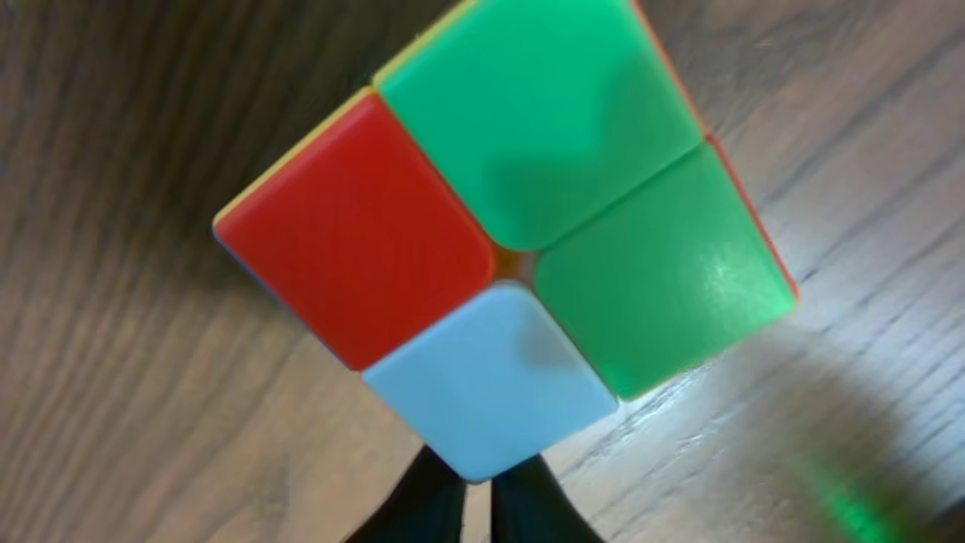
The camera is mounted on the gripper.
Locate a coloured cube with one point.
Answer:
(513, 227)
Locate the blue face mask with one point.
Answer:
I can't see the blue face mask here.
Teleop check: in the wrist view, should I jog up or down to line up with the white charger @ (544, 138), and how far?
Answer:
There isn't a white charger in this view.
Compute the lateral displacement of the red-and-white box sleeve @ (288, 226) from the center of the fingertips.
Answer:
The camera can't see the red-and-white box sleeve from here.
